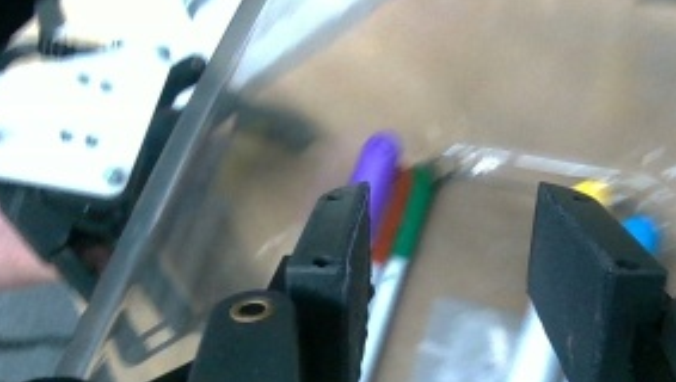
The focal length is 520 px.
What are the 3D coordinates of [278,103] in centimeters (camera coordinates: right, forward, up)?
(-3.4, 31.6, 5.2)

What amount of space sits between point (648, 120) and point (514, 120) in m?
0.061

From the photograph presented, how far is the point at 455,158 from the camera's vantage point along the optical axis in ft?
0.838

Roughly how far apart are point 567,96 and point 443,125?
0.207ft

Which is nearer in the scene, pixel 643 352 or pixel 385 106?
pixel 643 352

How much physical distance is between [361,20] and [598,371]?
0.910 ft

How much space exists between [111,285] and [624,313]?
11.5cm

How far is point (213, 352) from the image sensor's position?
64 mm

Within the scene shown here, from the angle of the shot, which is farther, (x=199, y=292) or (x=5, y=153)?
(x=199, y=292)

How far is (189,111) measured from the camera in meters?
0.152

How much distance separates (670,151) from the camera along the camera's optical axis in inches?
8.48

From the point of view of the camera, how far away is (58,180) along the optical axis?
17.3 centimetres

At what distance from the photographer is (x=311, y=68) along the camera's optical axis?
0.317m

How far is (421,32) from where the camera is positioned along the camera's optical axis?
0.968 feet

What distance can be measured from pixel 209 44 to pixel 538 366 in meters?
0.275

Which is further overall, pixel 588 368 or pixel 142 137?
pixel 142 137

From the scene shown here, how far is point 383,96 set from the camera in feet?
0.946

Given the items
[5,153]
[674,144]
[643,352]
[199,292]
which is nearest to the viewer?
[643,352]

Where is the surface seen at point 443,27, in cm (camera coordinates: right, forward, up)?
(6.0, 29.0, 9.2)

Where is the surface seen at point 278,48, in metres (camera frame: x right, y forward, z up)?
(-0.036, 0.333, 0.089)

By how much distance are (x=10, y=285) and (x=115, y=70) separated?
134 millimetres

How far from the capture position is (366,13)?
31.7cm

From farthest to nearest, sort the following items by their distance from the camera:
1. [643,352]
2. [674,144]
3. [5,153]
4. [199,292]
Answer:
1. [199,292]
2. [674,144]
3. [5,153]
4. [643,352]
